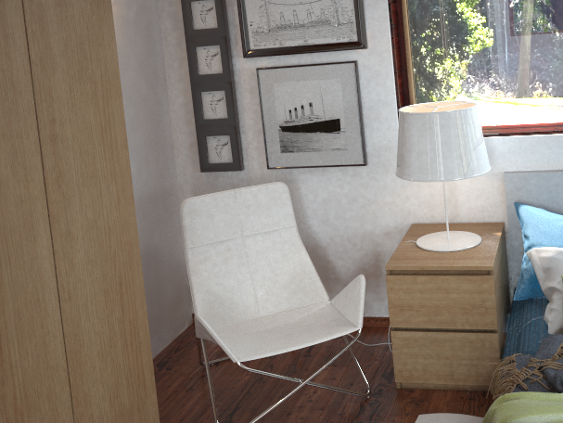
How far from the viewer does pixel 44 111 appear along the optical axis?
223cm

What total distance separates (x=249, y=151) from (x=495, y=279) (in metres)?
1.42

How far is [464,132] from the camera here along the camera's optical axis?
10.6 ft

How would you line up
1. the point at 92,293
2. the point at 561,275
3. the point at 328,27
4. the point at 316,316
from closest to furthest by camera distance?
the point at 92,293, the point at 561,275, the point at 316,316, the point at 328,27

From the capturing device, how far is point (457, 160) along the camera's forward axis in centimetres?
324

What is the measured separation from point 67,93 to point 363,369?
6.30ft

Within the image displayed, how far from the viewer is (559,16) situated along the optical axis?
3.52 m

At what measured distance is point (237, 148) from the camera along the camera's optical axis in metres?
4.03

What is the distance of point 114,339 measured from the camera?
2.58m

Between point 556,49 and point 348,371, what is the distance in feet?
5.60

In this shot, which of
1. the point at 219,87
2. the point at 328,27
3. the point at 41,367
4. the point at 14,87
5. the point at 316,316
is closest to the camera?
the point at 14,87

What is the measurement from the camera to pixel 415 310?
130 inches

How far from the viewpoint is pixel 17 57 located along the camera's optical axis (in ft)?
6.92

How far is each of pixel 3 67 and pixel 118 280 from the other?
803 millimetres

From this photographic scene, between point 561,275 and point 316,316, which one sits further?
point 316,316

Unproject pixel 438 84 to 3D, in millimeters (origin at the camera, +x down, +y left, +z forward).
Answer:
(-598, -748, 3793)

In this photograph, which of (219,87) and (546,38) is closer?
(546,38)

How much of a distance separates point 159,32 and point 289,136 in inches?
33.5

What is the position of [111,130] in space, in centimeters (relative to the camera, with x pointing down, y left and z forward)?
(-25, 52, 254)

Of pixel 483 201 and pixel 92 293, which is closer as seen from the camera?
pixel 92 293

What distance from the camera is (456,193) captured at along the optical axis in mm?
3764

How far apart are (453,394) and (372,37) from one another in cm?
159

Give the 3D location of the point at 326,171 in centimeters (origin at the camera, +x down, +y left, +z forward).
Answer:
(-20, -22, 395)
